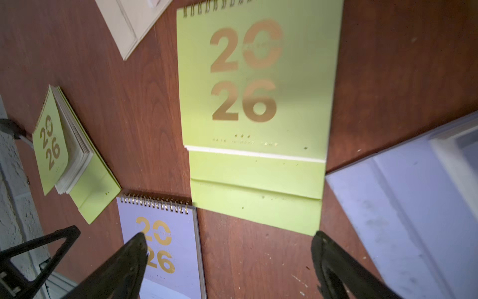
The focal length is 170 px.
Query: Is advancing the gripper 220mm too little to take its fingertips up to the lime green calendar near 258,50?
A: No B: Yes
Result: A
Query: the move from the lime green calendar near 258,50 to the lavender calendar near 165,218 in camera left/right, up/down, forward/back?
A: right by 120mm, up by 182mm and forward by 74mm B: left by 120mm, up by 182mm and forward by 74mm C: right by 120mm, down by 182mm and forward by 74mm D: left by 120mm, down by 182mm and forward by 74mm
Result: D
